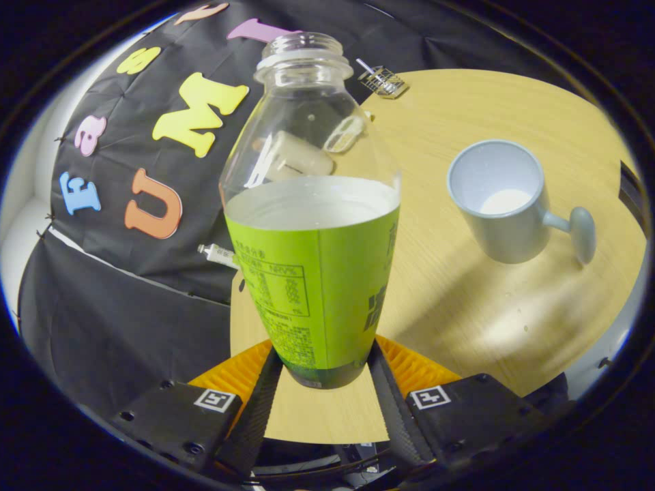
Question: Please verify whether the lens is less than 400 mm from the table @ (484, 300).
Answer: Yes

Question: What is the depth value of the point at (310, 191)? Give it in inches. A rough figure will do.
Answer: 2 in

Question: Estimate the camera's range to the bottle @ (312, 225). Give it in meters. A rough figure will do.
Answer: 0.06 m

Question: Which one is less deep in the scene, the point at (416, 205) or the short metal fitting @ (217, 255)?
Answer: The point at (416, 205)

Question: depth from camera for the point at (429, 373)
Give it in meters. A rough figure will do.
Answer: 0.08 m

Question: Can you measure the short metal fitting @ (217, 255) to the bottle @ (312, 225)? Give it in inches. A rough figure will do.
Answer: 27 in

